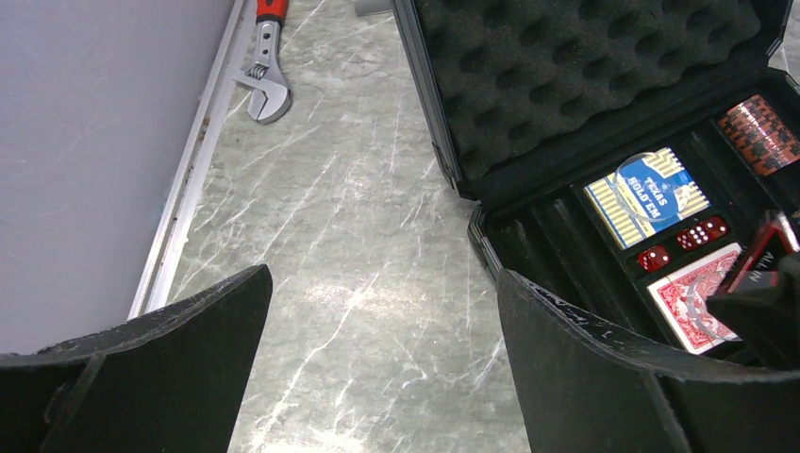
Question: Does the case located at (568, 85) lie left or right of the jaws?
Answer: Right

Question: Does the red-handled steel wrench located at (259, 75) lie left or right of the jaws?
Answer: Left

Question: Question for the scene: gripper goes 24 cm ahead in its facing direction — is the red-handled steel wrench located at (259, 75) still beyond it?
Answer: Yes

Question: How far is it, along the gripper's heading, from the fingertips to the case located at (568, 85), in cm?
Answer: 22.0 cm

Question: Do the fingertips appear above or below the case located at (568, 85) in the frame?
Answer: Below

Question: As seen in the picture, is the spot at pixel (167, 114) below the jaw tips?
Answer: No

